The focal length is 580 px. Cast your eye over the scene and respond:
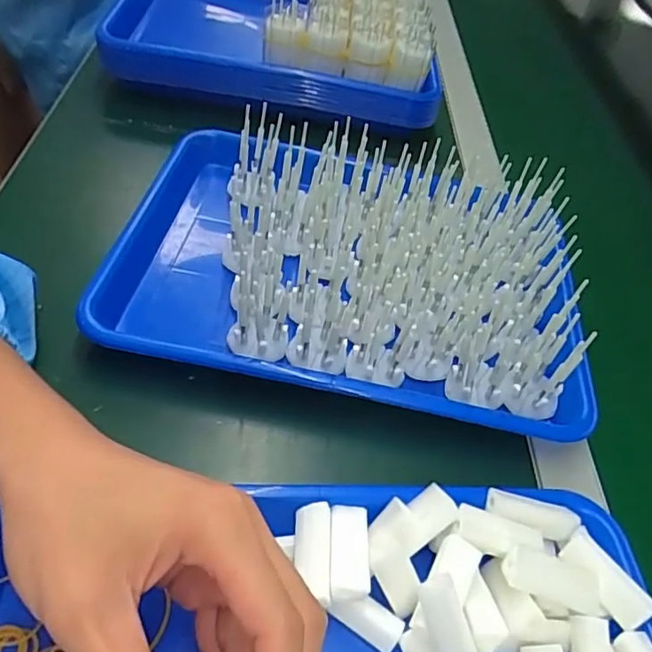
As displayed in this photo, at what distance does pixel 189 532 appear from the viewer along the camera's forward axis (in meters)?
0.201

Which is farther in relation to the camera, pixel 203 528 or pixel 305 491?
pixel 305 491

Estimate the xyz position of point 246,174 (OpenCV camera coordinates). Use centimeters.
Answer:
(-6.6, -12.6, 48.0)

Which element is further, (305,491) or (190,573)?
(305,491)

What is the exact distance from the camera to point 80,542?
20.0 cm

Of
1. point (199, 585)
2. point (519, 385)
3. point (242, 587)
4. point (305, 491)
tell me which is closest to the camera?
point (242, 587)

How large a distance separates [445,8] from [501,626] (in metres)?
0.596

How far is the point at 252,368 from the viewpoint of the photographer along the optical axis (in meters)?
0.349

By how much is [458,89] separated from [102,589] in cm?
64.0

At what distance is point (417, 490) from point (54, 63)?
3.641 ft

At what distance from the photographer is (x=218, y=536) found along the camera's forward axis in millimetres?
197

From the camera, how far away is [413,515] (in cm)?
29.5

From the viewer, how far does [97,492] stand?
21.2 cm

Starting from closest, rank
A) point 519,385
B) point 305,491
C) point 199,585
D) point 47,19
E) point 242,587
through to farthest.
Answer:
point 242,587, point 199,585, point 305,491, point 519,385, point 47,19

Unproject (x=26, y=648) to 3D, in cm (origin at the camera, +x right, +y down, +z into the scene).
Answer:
(-13.1, 14.1, 25.4)

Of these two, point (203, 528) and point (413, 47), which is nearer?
point (203, 528)

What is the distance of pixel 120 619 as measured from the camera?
0.194 metres

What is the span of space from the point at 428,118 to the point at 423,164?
131mm

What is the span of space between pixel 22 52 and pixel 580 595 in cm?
126.1

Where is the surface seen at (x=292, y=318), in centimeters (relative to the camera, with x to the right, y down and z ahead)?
(-2.3, -0.5, 40.4)

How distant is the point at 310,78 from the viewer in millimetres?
546

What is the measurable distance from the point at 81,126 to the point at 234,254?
0.245 meters

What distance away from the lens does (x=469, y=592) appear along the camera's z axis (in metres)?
0.270
